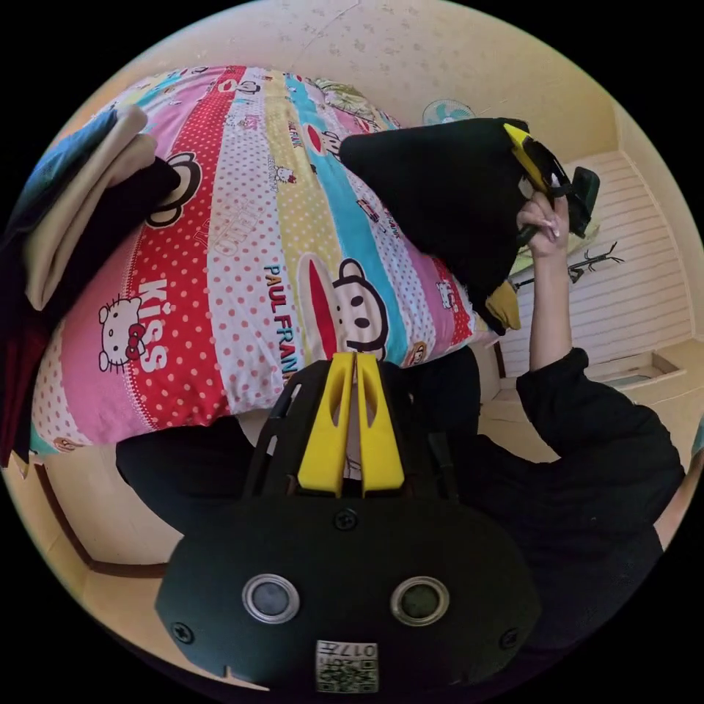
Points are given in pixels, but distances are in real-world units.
* **the point at x=244, y=212–the point at x=193, y=360 distance:** 22.7cm
* **nearer of the point at x=290, y=331 and the point at x=455, y=337:** The point at x=290, y=331
* **range the point at x=387, y=217 to the point at x=330, y=337:** 37.7cm
